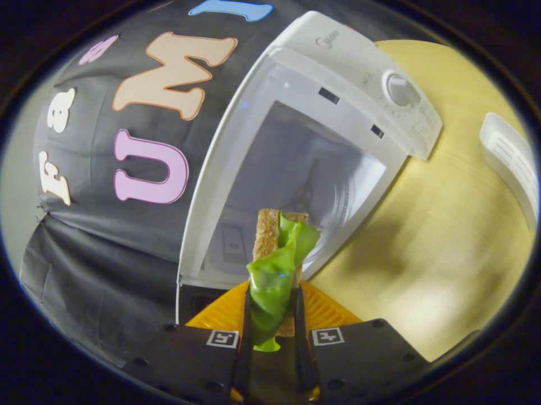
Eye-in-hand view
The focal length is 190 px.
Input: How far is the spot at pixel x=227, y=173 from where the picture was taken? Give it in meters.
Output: 0.160 m
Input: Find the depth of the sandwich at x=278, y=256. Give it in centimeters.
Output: 11.0 cm
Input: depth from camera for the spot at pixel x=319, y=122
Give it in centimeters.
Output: 15.6 cm
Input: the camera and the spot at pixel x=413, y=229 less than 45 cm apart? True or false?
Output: True
